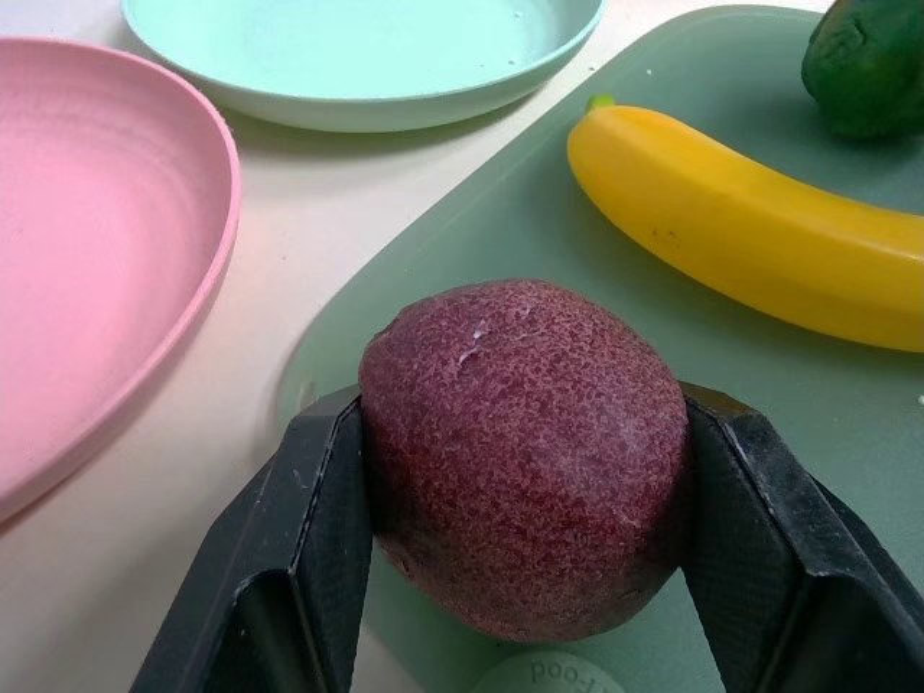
From the camera's viewpoint, the closer of the pink plate and the fruit seen at [527, 436] is the fruit.
Edge to edge, the fruit seen at [527, 436] spans 4.7 cm.
